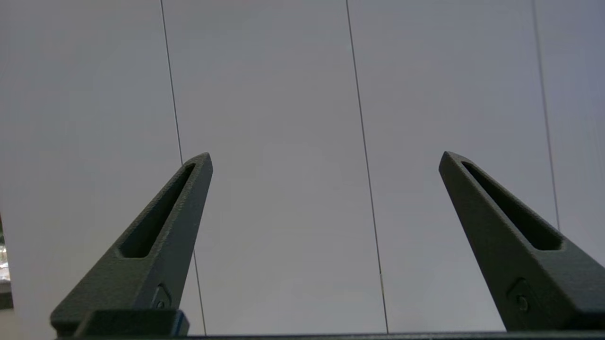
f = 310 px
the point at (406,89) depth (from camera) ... 0.589 metres
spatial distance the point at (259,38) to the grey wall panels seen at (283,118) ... 0.154 metres
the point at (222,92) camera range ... 0.574 metres
